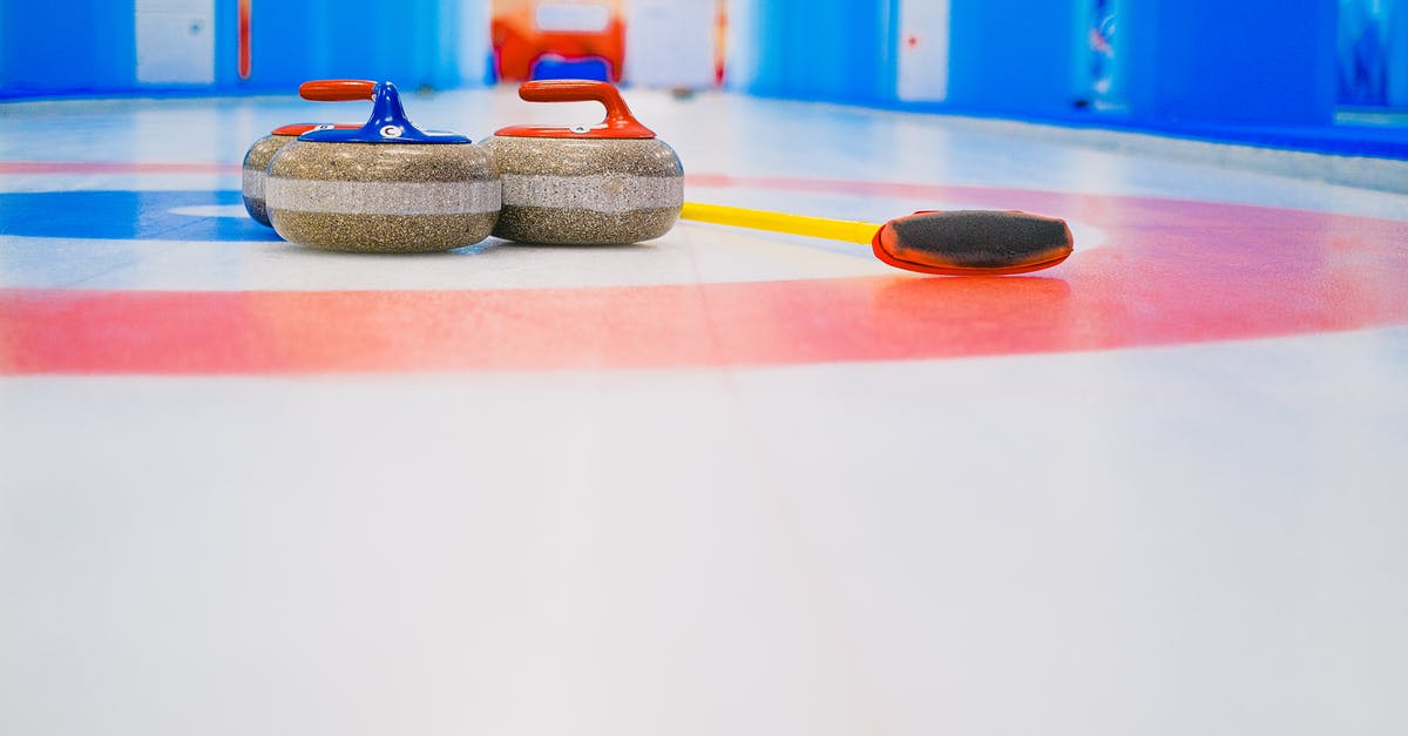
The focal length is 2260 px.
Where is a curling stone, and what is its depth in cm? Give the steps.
Pixel: (383, 187)
Endpoints: (265, 187), (499, 187)
Size in the image = 499 - 265 = 234 px
Actual size: about 28.7 cm
Distance = focal length * actual size / size in the image = 2260 * 28.7 / 234 = 277.2 cm
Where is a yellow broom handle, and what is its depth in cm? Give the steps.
Pixel: (782, 222)
Endpoints: (682, 210), (874, 234)
Size in the image = sqrt((874 - 682)^2 + (234 - 210)^2) = 193 px
Actual size: about 26.3 cm
Distance = focal length * actual size / size in the image = 2260 * 26.3 / 193 = 308.0 cm
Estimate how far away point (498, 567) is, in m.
1.711
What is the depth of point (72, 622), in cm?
163.0
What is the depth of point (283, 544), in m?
1.732
